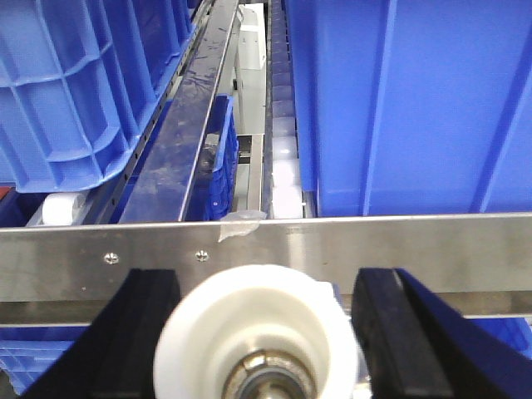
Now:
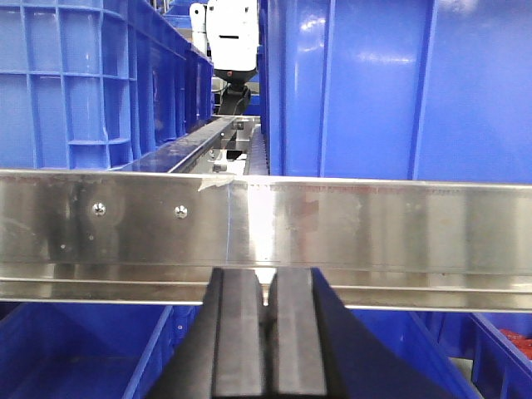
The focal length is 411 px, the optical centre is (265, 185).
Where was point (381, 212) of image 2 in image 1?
[433, 246]
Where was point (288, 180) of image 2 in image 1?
[324, 221]
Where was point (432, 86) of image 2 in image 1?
[525, 104]
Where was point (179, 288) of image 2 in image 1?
hidden
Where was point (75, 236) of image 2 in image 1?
[92, 280]
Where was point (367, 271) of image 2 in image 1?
hidden
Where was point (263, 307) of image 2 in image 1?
on the gripper
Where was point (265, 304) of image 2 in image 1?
on the gripper
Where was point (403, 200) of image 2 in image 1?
[461, 235]
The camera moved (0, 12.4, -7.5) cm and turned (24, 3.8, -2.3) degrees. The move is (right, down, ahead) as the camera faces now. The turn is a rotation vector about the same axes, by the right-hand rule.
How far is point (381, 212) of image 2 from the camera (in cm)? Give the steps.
Same point in image 1: (433, 246)
Lens distortion: small
Corrected for the turn = (433, 246) rotated by (-24, -3.8, 2.3) degrees = (421, 449)
Disparity in y = 449 - 212 = 237 px
Pixels from centre = 449 - 185 = 264 px
Depth = (focal length * move down - pixels from centre * move ahead) / disparity = (411 * 12.4 - 264 * (-7.5)) / 237 = (5096.4 - (-1980)) / 237 = 7076.4 / 237 = 29.9 cm
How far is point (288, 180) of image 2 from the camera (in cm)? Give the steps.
Same point in image 1: (324, 221)
Lens distortion: small
Corrected for the turn = (324, 221) rotated by (-24, -3.8, 2.3) degrees = (297, 414)
Disparity in y = 414 - 180 = 234 px
Pixels from centre = 414 - 185 = 229 px
Depth = (focal length * move down - pixels from centre * move ahead) / disparity = (411 * 12.4 - 229 * (-7.5)) / 234 = (5096.4 - (-1717.5)) / 234 = 6813.9 / 234 = 29.1 cm
